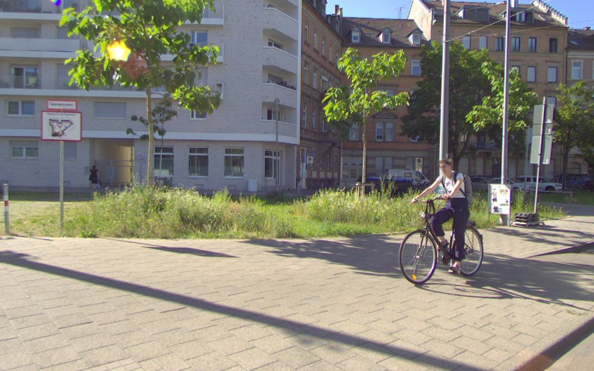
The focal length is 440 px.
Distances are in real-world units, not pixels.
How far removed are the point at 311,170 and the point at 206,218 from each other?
1225 inches

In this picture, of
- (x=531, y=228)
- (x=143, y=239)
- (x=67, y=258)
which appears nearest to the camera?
(x=67, y=258)

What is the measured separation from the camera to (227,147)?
1362 inches

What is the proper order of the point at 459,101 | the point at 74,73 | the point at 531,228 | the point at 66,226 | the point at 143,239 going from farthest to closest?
the point at 459,101 > the point at 531,228 > the point at 74,73 > the point at 66,226 > the point at 143,239

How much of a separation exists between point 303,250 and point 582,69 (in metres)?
57.2

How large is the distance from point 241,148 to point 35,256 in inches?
1124

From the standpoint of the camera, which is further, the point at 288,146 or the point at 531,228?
the point at 288,146

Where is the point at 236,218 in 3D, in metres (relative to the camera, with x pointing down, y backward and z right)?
(0.72, -10.02, -1.40)

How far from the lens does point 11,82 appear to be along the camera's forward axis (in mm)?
33380

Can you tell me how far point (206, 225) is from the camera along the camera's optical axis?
1000 cm

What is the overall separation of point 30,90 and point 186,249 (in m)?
31.9

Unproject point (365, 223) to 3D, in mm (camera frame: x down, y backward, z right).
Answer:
(953, -11465, 1765)

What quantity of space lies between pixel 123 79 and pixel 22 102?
98.3 feet

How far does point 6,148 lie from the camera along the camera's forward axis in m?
33.3

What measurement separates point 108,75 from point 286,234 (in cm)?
527

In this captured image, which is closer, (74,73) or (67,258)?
(67,258)

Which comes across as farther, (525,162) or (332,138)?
(525,162)

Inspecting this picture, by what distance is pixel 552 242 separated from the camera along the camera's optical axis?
1039cm

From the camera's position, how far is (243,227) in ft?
31.3

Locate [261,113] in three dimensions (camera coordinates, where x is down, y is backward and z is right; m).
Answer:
(-5.38, -33.97, -2.85)

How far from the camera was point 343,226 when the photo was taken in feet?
35.3

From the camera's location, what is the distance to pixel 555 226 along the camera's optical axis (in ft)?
44.4

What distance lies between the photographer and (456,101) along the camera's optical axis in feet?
112
